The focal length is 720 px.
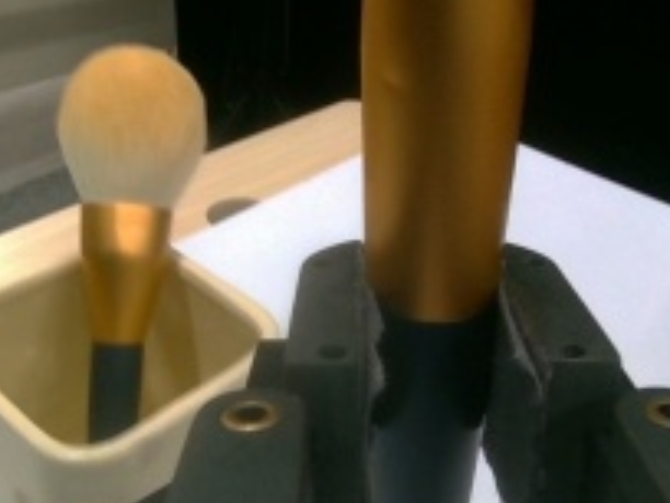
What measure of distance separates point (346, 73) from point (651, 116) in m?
0.612

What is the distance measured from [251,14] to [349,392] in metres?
1.450

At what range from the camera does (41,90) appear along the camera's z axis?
1.765 m

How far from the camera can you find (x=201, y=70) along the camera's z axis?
1.421 metres

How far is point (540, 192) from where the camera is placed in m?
0.555

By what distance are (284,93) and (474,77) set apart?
4.898 feet

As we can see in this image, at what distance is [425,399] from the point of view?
0.091m

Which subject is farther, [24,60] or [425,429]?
[24,60]

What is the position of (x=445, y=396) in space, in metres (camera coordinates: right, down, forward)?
(0.014, 0.018, 0.090)

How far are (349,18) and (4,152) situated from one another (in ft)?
3.002

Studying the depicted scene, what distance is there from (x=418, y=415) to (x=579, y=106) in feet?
3.442

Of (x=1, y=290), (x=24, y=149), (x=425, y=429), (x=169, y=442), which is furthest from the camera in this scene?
(x=24, y=149)

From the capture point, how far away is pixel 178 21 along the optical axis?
132.7cm

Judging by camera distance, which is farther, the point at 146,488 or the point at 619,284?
the point at 619,284

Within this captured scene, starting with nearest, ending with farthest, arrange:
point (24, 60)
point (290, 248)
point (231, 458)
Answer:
point (231, 458)
point (290, 248)
point (24, 60)

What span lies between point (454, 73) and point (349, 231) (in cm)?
41.0

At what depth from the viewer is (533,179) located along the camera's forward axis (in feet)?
1.875

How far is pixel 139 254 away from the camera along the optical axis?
0.231 m

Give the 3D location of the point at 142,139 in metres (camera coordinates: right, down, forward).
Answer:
(-0.059, -0.034, 0.221)

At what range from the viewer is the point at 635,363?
40.2 centimetres

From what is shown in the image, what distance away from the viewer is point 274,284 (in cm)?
41.9

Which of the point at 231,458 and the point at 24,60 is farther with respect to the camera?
the point at 24,60

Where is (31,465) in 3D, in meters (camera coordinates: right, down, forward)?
(-0.077, 0.055, 0.183)
